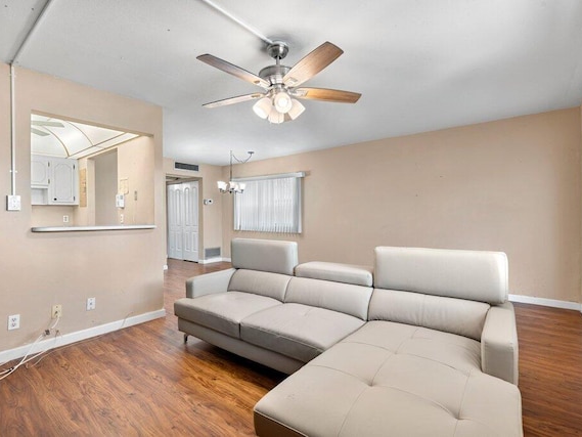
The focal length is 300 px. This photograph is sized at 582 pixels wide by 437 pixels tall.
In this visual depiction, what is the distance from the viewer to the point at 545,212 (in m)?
3.70

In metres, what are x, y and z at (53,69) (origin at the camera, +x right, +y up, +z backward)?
(-2.04, 1.28, -2.56)

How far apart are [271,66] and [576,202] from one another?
3.91 m

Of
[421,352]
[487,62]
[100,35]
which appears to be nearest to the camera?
[421,352]

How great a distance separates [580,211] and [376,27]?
3453mm

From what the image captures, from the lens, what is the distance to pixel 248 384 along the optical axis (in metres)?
2.10

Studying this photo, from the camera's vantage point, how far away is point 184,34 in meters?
2.06

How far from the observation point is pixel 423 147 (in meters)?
4.55

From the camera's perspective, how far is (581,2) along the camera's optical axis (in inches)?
69.1

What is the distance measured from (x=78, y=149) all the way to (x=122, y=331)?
362 cm

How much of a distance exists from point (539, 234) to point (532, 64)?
2.24 meters

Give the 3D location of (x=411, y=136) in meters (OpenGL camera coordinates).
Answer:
(1.91, 1.29, -4.67)

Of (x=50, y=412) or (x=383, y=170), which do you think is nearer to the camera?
(x=50, y=412)

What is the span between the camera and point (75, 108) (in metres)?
2.83

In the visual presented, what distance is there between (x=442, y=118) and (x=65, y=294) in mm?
4712

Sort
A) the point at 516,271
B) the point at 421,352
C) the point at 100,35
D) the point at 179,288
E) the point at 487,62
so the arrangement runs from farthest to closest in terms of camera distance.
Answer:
the point at 179,288
the point at 516,271
the point at 487,62
the point at 100,35
the point at 421,352

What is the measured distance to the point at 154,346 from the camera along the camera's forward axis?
2730 mm

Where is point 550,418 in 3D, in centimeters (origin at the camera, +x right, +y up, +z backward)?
(151, -116, -171)

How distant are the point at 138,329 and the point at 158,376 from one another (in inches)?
43.4

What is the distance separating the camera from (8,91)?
97.9 inches

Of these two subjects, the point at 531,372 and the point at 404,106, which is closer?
the point at 531,372

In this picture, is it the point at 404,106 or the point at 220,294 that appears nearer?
the point at 220,294

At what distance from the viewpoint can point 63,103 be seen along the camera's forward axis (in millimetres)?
2770
